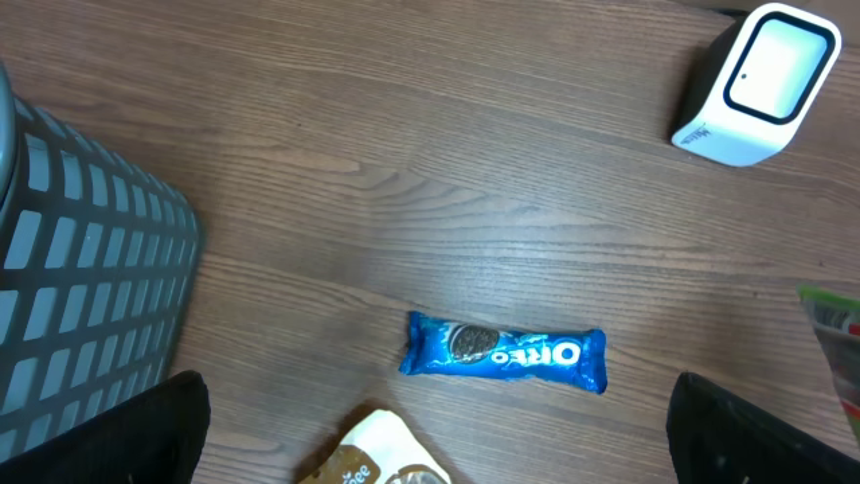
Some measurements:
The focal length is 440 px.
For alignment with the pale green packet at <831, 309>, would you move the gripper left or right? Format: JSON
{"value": "right"}

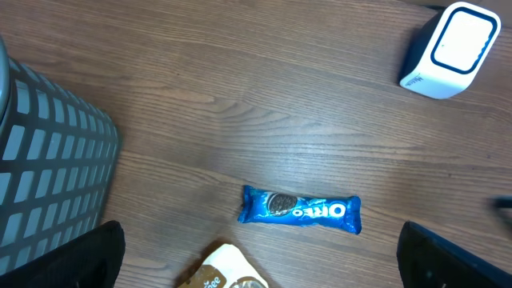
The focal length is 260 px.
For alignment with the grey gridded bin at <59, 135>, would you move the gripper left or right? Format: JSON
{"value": "left"}

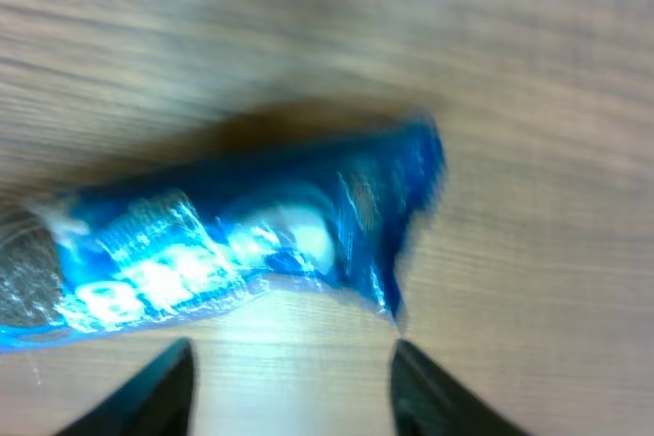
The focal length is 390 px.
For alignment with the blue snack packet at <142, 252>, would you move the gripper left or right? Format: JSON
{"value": "left"}

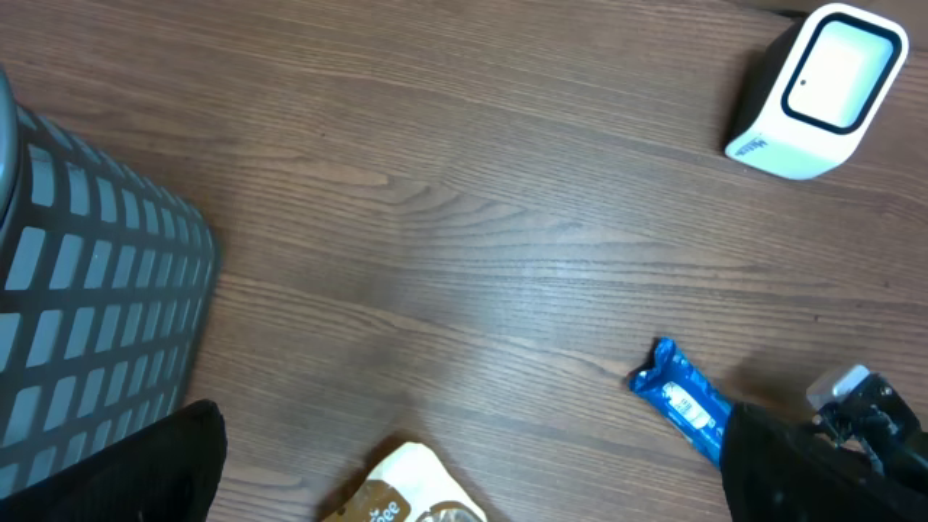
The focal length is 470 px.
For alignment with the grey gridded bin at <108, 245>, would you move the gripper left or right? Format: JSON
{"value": "left"}

